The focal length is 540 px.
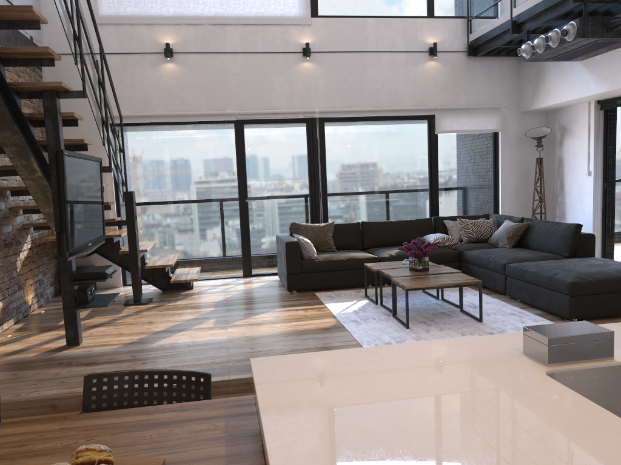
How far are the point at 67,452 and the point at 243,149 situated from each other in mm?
5809

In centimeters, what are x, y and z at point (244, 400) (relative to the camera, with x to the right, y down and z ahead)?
(-21, 51, 170)

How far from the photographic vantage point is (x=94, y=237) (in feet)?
14.7

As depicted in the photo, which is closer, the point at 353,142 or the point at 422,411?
the point at 422,411

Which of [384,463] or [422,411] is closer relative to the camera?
[384,463]

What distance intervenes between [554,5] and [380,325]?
3.77m

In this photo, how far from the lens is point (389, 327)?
440 cm

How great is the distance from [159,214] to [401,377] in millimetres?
5897

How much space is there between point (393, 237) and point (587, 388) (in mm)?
5346

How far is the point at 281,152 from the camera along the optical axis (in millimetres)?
7052

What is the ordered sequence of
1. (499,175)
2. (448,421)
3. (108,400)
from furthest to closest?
(499,175), (108,400), (448,421)

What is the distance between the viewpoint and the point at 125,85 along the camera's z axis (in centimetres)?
657

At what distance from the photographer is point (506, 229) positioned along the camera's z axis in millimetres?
6236

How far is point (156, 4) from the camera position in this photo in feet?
21.4

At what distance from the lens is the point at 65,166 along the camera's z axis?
3690 millimetres

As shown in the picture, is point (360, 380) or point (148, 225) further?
point (148, 225)

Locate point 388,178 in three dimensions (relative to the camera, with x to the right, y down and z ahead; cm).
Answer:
(106, -85, 734)

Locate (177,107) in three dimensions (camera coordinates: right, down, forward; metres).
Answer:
(-1.65, -1.66, 6.70)

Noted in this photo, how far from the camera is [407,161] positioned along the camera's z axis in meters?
7.35

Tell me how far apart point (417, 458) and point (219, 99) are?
631cm

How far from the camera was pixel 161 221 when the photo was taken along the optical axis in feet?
22.5

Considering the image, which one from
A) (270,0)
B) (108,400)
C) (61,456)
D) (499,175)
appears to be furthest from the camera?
(499,175)

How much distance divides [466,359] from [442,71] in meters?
6.40
